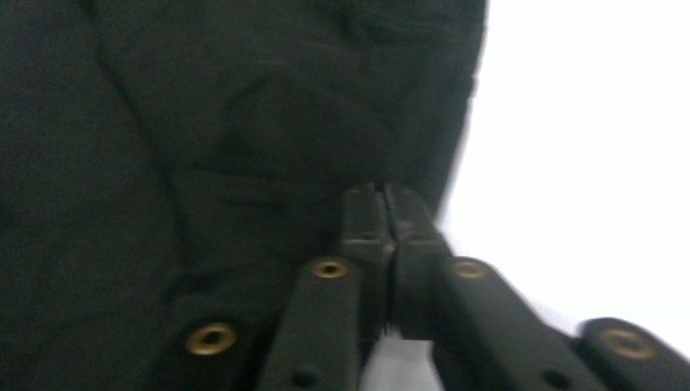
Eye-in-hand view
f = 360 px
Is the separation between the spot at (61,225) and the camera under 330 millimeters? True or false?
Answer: true
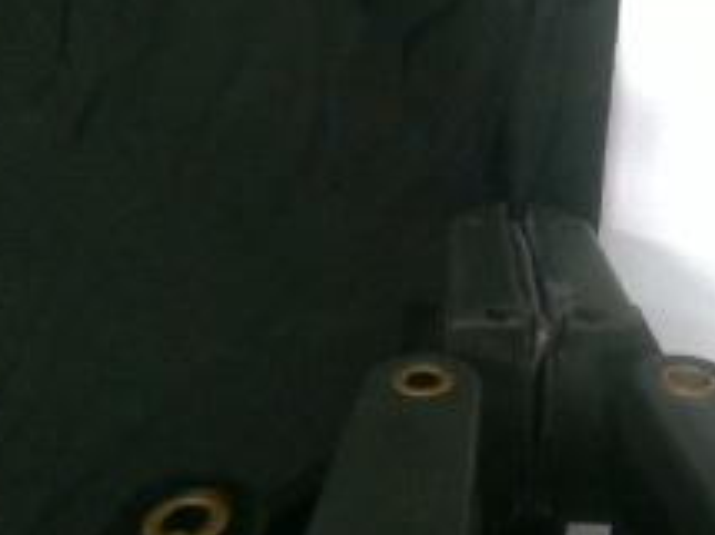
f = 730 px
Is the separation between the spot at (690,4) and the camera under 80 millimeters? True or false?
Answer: false
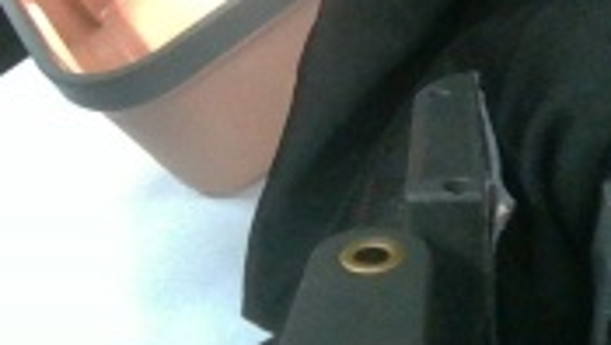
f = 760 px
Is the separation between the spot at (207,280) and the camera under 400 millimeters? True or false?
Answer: true
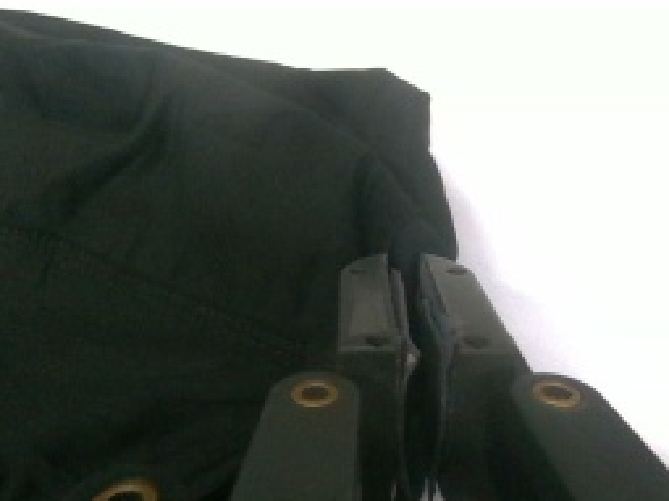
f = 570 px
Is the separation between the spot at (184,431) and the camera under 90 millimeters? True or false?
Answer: false
